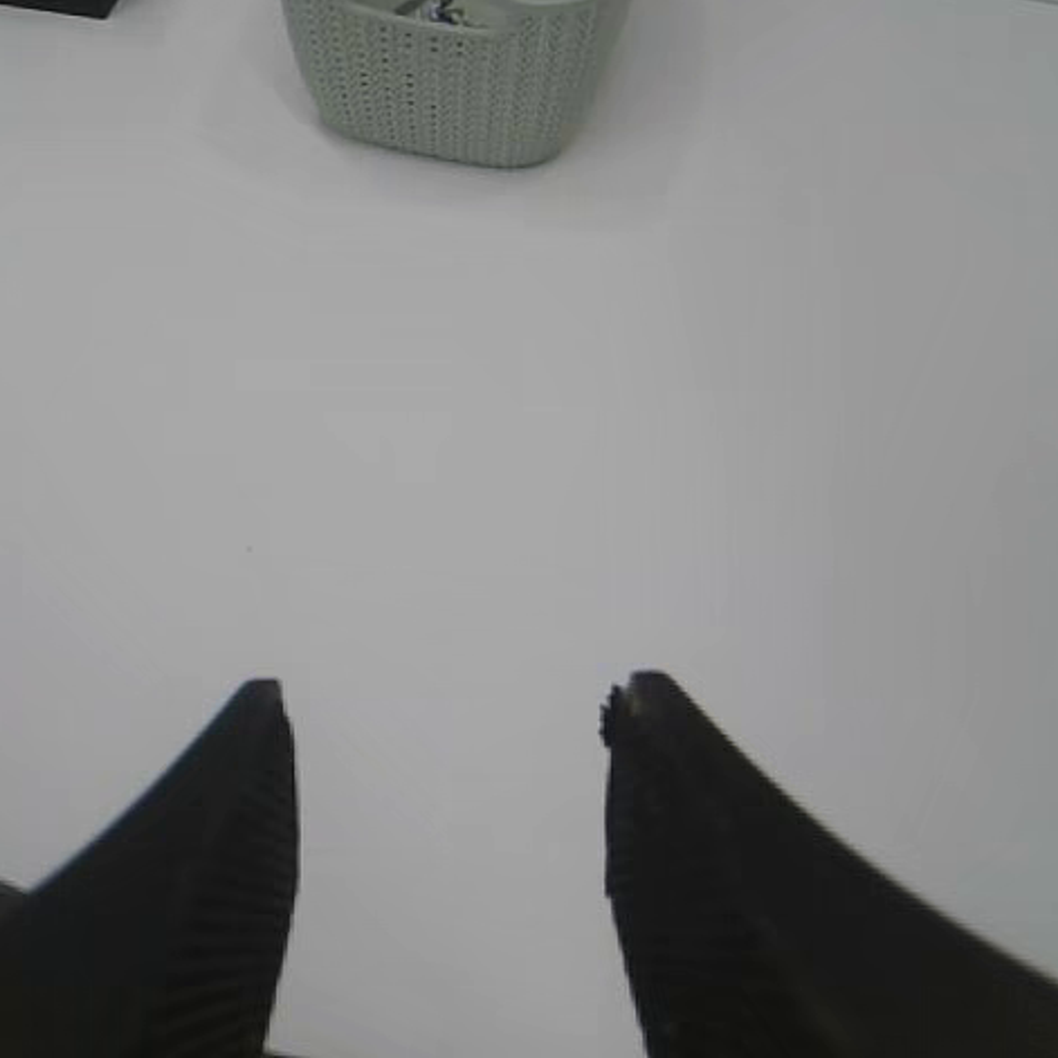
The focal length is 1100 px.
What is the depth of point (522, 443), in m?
0.418
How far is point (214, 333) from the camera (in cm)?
44.5
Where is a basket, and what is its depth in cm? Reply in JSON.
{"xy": [454, 81], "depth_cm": 46.4}
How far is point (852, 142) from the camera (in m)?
0.530
